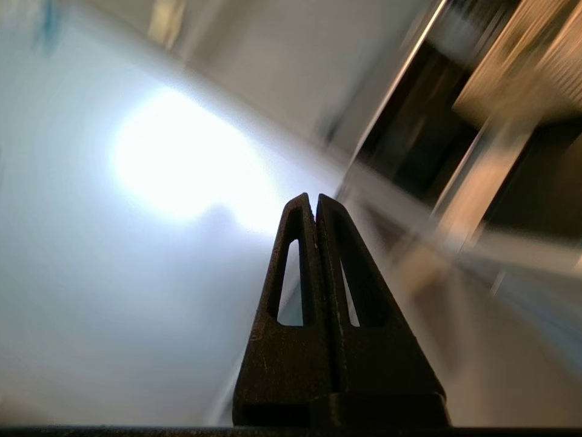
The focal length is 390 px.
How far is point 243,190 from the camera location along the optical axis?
70.3cm

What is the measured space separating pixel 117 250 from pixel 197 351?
23.0 cm

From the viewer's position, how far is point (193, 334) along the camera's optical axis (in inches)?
27.52

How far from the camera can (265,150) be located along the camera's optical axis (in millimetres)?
708

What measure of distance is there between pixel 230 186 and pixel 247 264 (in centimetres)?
14.4

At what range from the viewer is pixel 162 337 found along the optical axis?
0.69m

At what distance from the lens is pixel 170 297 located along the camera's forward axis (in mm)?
687

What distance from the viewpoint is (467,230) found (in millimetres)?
883

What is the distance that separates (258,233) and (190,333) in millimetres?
218

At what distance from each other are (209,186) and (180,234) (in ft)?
0.33

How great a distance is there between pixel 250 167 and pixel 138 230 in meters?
0.23

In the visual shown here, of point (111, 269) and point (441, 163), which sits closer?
point (111, 269)

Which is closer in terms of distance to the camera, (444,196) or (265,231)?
(265,231)

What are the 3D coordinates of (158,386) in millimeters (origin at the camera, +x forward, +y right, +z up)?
(693, -240, -304)

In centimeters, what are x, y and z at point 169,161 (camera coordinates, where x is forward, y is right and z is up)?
(68.2, -21.6, 10.1)

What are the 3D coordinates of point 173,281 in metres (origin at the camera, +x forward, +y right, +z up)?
(0.687, -0.210, -0.112)

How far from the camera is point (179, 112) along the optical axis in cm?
68.5

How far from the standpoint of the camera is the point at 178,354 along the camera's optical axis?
2.285 feet

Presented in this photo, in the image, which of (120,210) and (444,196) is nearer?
(120,210)

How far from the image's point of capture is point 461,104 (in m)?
1.00

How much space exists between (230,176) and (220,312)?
0.25m
